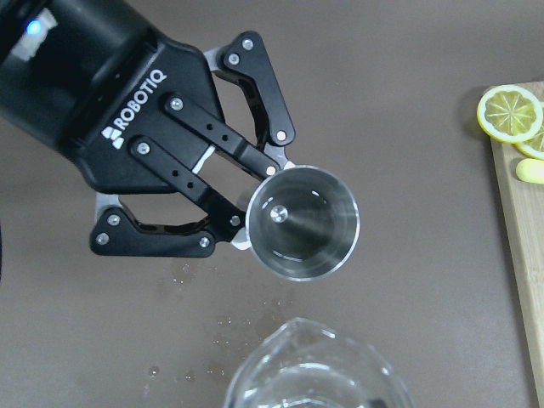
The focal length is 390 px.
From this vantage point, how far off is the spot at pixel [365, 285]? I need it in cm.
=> Approx. 37.9 centimetres
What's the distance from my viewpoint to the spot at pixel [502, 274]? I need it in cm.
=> Approx. 38.0 centimetres
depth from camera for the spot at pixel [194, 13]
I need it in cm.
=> Approx. 41.8 centimetres
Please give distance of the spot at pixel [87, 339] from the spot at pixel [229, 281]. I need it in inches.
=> Approx. 5.7 inches
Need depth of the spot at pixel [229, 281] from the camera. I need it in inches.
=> Approx. 14.9 inches
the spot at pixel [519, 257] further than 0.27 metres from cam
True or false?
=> True
